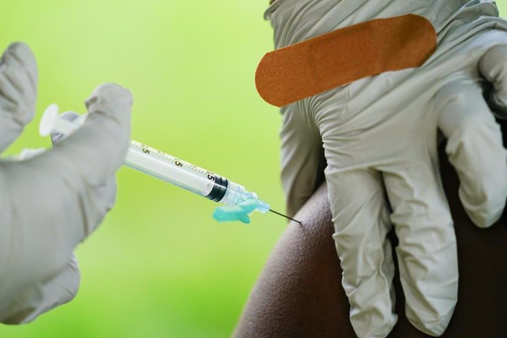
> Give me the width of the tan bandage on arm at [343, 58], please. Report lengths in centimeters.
2.1 centimeters
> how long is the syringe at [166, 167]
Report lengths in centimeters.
11.6 centimeters
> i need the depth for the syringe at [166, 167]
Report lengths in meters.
0.316 meters
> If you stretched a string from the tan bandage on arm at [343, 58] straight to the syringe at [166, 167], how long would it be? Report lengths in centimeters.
8.6 centimeters
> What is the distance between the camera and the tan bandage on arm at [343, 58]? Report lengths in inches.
11.7 inches
